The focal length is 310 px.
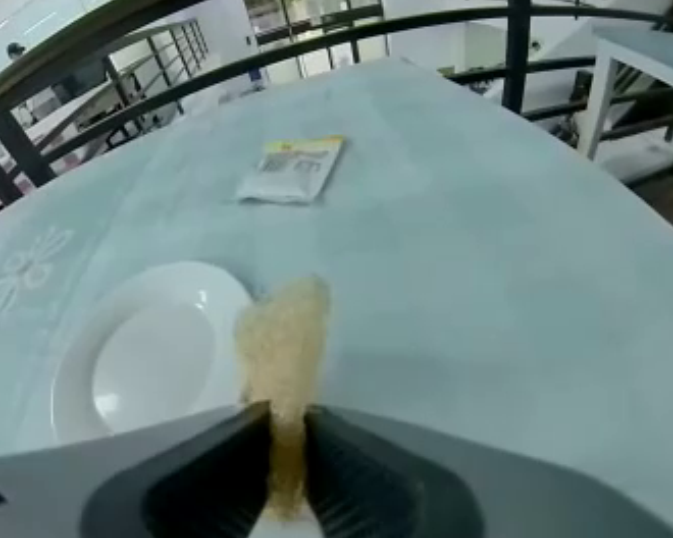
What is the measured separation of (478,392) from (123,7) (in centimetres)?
80.1

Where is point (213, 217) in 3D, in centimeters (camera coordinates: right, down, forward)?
(-11.3, -4.8, 26.8)

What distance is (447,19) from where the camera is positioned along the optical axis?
0.646 metres

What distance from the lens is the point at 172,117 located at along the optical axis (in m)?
2.353

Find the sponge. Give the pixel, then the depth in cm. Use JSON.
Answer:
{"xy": [284, 341], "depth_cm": 11.2}

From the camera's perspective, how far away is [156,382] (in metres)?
0.166

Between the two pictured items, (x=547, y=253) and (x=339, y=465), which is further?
(x=547, y=253)

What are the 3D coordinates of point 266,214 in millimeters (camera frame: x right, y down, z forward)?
(-60, -46, 256)

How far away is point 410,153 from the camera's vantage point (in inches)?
10.98

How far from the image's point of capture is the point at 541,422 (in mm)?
126

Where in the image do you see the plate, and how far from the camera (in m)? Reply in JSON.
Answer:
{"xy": [158, 353], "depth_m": 0.178}

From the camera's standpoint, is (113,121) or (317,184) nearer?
(317,184)

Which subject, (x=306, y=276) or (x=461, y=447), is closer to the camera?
(x=461, y=447)

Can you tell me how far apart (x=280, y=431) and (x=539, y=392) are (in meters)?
0.123

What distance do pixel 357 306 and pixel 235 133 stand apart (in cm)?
32.7

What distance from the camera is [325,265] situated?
0.683 feet

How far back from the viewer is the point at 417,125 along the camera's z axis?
314 mm

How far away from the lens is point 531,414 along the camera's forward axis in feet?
0.424

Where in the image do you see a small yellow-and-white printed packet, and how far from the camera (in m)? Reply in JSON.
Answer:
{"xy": [294, 170], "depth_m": 0.286}

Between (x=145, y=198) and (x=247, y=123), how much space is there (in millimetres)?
180
